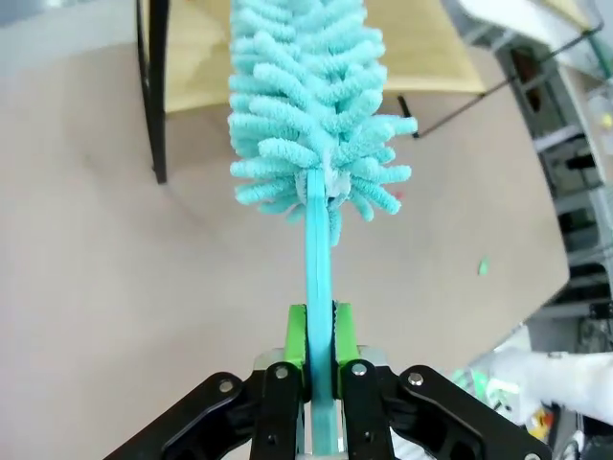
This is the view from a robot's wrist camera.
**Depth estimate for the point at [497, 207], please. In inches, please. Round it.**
23

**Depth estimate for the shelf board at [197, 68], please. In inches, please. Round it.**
10

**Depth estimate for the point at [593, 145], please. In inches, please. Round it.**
46

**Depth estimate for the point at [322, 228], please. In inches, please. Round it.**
5

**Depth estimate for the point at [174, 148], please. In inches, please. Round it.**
16

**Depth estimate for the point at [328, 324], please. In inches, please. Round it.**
5

